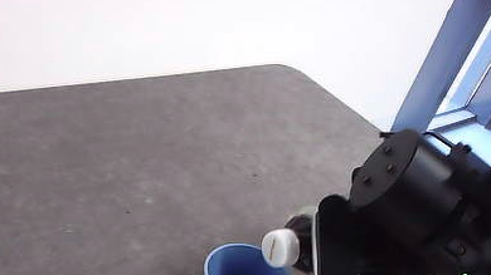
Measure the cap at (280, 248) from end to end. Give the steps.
Actual size ≈ 3.0 cm
Endpoints: (280, 229), (280, 266)
Size in pixels = 266 − 229 = 37 px
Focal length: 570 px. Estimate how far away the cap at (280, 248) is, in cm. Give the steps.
Depth = focal length × actual size / size in pixels = 570 × 3.0 / 37 = 46.2 cm
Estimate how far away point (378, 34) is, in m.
1.466
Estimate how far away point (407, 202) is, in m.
0.365
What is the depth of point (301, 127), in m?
1.037
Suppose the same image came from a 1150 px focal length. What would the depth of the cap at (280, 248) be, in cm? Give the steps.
Depth = focal length × actual size / size in pixels = 1150 × 3.0 / 37 = 93.2 cm
